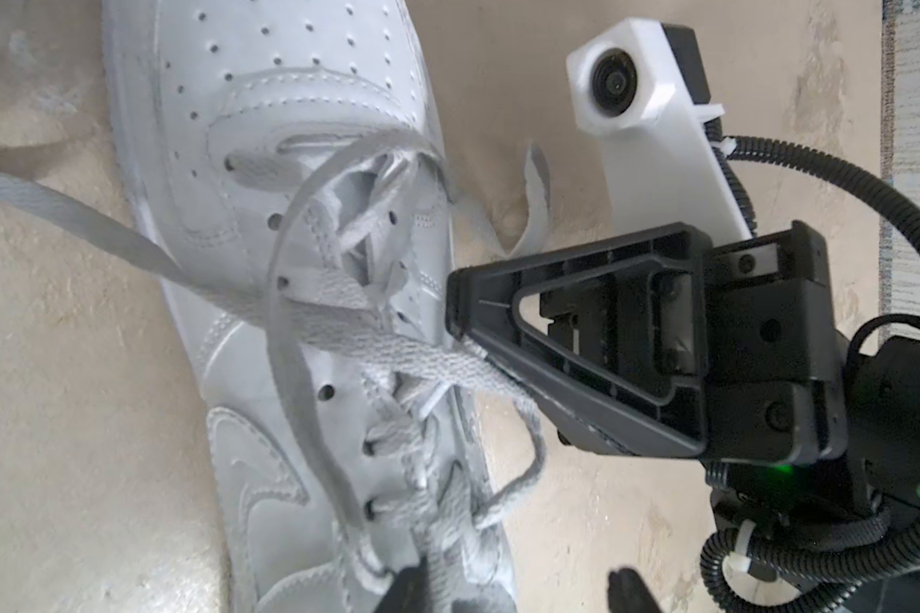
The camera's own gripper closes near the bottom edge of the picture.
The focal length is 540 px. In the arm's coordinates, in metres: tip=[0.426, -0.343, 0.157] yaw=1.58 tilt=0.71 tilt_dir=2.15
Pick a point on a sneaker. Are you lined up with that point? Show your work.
Sneaker: pixel (274, 114)
Going straight down, the gripper lands at: (432, 527)
Error right in the image ≈ -0.020 m
Error up in the image ≈ 0.086 m
Image right, in the arm's axes = (cos(yaw), sin(yaw)) = (cos(1.58), sin(1.58)) = (-0.009, 1.000)
Image up, in the arm's axes = (-sin(yaw), cos(yaw)) = (-1.000, -0.009)
Move = error right × image right + error up × image up = -0.020 × (-0.009, 1.000) + 0.086 × (-1.000, -0.009) = (-0.086, -0.021) m
New position = tip + move = (0.426, -0.343) + (-0.086, -0.021) = (0.340, -0.364) m
Length of the move = √((-0.086)² + (-0.021)²) = 0.089 m
Lined up (within 0.02 m)? 0.089 ≥ 0.02, so no
